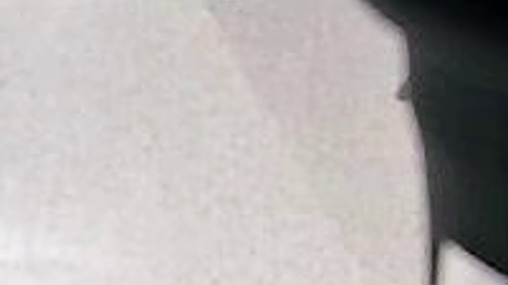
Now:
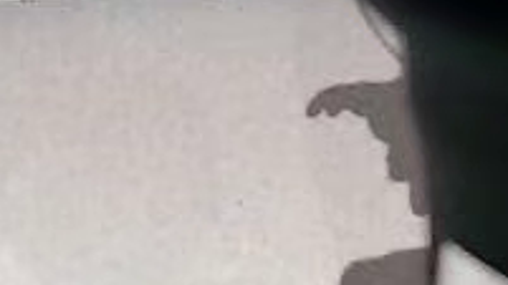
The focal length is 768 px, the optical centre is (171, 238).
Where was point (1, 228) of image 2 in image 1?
[273, 101]
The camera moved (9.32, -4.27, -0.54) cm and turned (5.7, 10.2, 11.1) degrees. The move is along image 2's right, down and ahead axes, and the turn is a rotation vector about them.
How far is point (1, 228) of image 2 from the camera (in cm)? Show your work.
Same point in image 1: (273, 101)
Lens distortion: small
Without the rotation = (273, 101) rotated by (-5.7, -10.2, -11.1) degrees = (116, 175)
Disparity in x = 116 - 1 = 115 px
Pixels from centre = 116 - 171 = -55 px
Depth = (focal length * move right - pixels from centre * move ahead) / disparity = (768 * 9.32 - (-55) * (-0.54)) / 115 = (7157.76 - 29.7) / 115 = 7128.06 / 115 = 62.0 cm
